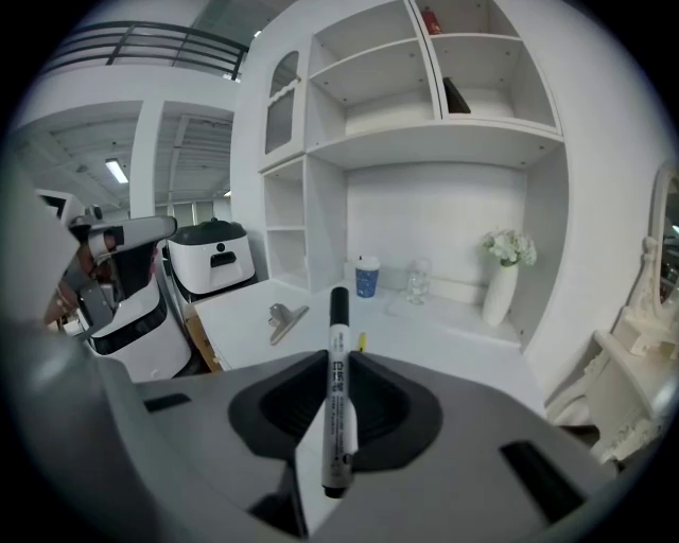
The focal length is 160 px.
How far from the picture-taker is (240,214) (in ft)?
4.308

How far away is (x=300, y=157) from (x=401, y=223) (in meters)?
0.433

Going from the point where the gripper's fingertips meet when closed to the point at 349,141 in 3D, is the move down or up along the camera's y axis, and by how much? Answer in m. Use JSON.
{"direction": "up", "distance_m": 0.416}

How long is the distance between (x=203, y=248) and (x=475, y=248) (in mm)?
1283

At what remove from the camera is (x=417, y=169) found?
1.595ft

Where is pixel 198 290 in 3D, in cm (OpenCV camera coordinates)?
(-83.3, 10.2, 74.6)

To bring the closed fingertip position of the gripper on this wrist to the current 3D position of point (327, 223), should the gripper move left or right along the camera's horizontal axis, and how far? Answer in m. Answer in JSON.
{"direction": "left", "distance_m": 0.049}

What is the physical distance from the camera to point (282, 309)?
42.9 centimetres

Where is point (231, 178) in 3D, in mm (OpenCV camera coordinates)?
(-1112, -952, 1291)

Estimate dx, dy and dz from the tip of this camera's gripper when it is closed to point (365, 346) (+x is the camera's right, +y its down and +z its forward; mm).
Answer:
(61, 116, 237)

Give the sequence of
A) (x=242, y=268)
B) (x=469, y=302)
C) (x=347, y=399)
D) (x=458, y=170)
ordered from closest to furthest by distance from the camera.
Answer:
(x=347, y=399) → (x=458, y=170) → (x=469, y=302) → (x=242, y=268)

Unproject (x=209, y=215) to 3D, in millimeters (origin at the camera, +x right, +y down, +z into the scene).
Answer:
(-5102, -2195, 4936)

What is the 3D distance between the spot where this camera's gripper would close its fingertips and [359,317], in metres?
0.361

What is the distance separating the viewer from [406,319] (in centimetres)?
43.2

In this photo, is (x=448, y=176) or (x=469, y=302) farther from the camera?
(x=469, y=302)

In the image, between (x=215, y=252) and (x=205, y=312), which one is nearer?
(x=205, y=312)

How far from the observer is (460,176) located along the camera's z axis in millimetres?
413

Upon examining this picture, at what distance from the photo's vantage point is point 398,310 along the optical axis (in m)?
0.473

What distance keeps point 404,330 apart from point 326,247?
1.340 ft

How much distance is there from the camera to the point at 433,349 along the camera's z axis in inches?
12.49

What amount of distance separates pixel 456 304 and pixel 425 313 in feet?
0.471

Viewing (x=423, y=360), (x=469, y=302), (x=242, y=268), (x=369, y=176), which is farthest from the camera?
(x=242, y=268)

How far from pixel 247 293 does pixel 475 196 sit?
917 mm

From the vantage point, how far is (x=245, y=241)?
3.261ft

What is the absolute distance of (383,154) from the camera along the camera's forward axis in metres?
0.443

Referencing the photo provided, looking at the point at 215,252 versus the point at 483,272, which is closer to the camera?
the point at 483,272

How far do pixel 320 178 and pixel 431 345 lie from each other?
0.616 meters
